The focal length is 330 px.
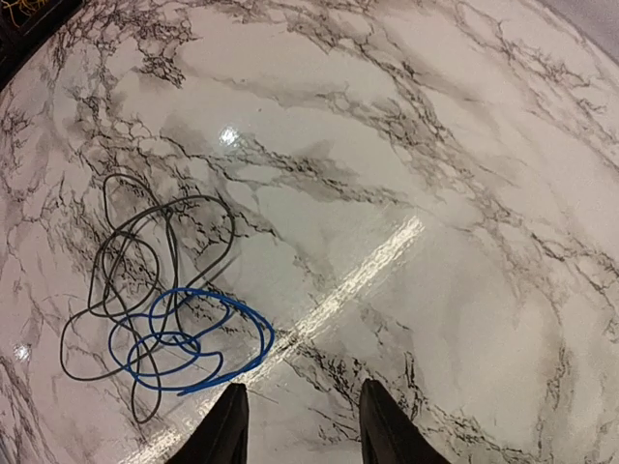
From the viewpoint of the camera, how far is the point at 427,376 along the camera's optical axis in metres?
0.166

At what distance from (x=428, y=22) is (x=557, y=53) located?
121 millimetres

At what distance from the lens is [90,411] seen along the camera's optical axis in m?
0.189

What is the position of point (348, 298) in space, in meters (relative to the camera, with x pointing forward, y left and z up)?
(0.184, -0.027, -0.039)

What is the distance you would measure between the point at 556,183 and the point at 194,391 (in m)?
0.273

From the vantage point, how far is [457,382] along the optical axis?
162 millimetres

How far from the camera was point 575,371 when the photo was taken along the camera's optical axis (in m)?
0.148

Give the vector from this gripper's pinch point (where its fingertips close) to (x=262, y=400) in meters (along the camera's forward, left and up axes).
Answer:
(0.083, 0.024, -0.048)

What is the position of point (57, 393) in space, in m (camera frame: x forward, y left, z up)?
(0.196, 0.197, -0.133)

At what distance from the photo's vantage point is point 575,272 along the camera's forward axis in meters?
0.163

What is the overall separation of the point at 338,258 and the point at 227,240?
0.226ft

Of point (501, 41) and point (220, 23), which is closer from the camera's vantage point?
point (501, 41)

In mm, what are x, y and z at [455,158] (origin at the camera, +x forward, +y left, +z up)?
(194, -98, 45)

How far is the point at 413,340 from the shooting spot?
0.173 metres

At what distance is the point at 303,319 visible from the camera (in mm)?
185

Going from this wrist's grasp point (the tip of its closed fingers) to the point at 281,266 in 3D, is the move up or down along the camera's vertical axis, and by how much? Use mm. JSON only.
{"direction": "up", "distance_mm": 30}

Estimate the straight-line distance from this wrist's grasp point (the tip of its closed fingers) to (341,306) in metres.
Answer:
0.093

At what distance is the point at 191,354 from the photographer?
19.0cm

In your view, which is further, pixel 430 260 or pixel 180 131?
pixel 180 131

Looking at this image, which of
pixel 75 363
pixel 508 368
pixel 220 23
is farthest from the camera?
pixel 220 23

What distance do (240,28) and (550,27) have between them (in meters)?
0.287

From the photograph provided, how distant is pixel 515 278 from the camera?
17.0 centimetres

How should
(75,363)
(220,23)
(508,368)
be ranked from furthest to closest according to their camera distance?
(220,23) → (75,363) → (508,368)

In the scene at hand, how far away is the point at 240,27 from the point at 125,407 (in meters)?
0.314

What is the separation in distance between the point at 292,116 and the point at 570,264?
0.211 metres

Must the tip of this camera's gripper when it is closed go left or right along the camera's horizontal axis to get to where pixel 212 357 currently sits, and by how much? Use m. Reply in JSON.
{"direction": "left", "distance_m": 0.055}

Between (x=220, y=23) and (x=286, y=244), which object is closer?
(x=286, y=244)
